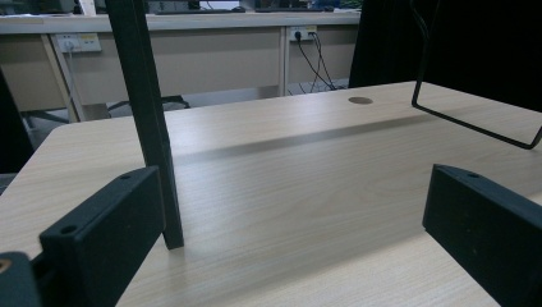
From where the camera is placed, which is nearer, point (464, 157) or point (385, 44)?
point (464, 157)

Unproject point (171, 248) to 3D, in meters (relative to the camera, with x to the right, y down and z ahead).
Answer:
(-0.091, 0.087, 0.255)

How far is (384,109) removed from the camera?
601 millimetres

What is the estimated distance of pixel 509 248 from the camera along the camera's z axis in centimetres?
7.5

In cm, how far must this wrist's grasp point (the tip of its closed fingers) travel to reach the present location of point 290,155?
30.4

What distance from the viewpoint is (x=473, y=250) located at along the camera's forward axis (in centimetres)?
8.6

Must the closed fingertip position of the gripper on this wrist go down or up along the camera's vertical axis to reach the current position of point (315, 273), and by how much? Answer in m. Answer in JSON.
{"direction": "down", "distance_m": 0.093}

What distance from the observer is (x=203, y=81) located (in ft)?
5.77

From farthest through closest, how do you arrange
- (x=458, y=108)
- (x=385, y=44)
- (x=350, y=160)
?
(x=385, y=44)
(x=458, y=108)
(x=350, y=160)

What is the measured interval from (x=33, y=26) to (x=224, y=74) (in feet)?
3.17

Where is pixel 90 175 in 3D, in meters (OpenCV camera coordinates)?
(-0.240, 0.029, 0.366)

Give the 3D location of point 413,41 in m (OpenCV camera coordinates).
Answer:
(0.745, -0.587, 1.441)

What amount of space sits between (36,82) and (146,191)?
73.31 inches

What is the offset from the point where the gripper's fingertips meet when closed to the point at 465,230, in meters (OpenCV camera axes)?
(0.053, 0.017, -0.025)

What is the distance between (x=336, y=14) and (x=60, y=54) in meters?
1.67

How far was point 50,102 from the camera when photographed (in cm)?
151.6

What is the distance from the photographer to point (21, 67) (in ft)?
4.61

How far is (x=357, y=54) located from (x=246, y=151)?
148.1cm

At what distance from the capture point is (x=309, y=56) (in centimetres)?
196.9

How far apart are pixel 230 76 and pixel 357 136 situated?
1465mm

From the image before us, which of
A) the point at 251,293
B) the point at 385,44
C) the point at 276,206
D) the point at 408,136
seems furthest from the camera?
the point at 385,44

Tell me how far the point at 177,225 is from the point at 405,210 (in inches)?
9.45

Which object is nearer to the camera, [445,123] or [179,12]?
[445,123]

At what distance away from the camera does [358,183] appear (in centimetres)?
35.2

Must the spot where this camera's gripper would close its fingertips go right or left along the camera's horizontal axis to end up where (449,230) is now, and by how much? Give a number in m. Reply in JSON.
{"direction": "right", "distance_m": 0.052}

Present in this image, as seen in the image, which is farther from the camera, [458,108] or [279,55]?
[279,55]

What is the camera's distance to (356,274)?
232 mm
